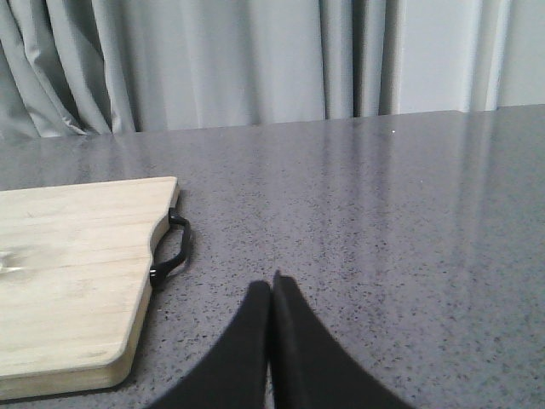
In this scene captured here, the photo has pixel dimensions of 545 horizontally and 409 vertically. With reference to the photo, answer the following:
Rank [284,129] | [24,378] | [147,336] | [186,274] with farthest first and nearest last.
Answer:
[284,129] → [186,274] → [147,336] → [24,378]

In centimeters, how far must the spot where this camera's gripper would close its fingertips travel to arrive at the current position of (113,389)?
14.2

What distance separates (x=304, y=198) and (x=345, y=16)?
0.417 metres

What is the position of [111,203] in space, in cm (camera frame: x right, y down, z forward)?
(-15.5, 0.8, 39.5)

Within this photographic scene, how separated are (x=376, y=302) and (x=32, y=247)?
25.6 centimetres

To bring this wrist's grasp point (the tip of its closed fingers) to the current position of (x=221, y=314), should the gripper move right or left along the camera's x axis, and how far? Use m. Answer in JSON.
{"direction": "left", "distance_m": 0.034}

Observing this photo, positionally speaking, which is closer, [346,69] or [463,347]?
[463,347]

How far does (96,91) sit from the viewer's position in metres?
0.721

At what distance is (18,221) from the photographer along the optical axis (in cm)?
36.7

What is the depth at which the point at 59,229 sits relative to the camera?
0.349 meters

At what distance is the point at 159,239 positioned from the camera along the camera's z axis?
1.155ft

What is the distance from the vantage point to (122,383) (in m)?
0.216

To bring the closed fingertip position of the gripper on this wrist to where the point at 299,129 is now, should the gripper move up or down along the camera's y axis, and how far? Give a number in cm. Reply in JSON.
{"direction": "up", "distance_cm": 14.3}

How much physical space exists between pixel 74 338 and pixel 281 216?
21.1 cm

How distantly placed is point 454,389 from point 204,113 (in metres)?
0.631

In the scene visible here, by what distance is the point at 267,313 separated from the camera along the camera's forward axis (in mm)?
92

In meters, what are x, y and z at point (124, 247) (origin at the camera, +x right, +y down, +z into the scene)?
(-0.112, 0.039, 0.311)

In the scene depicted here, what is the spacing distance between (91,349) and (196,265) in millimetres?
114

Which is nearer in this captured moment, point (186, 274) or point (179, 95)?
point (186, 274)

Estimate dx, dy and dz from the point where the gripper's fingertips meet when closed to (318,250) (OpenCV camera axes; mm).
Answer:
(33, 12, 211)

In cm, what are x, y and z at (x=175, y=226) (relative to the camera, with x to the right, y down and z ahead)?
(-9.1, 2.8, 38.2)

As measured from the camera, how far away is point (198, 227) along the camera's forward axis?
38.0 centimetres

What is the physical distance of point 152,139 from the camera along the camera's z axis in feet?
2.285

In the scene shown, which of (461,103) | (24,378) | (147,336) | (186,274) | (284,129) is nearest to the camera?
(24,378)

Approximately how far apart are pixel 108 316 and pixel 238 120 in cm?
56.4

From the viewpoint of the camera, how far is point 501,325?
0.790 ft

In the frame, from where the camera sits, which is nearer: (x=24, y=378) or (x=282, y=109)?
(x=24, y=378)
